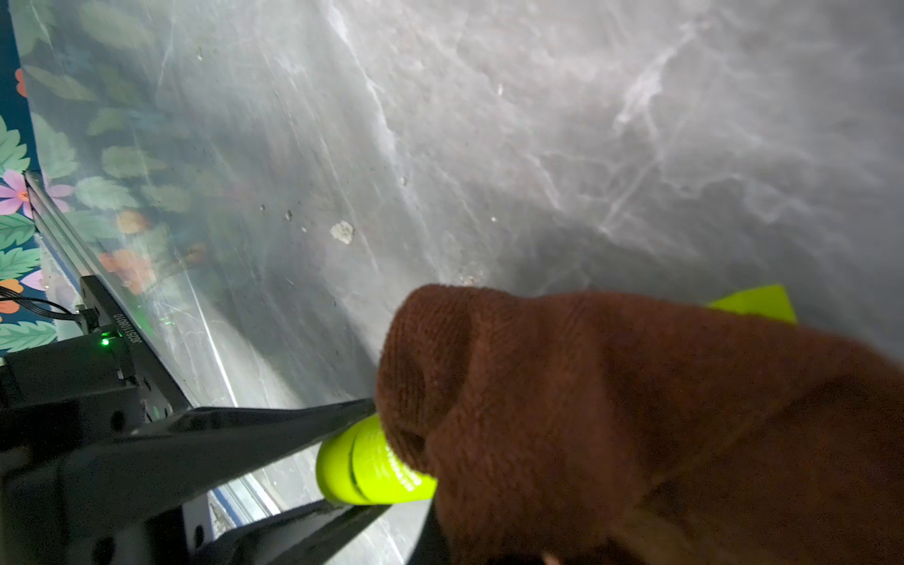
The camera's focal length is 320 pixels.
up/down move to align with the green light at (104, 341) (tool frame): Down: 9.8 centimeters.
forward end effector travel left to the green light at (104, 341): 17.9 centimeters.
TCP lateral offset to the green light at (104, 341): Left: 34.4 centimeters.
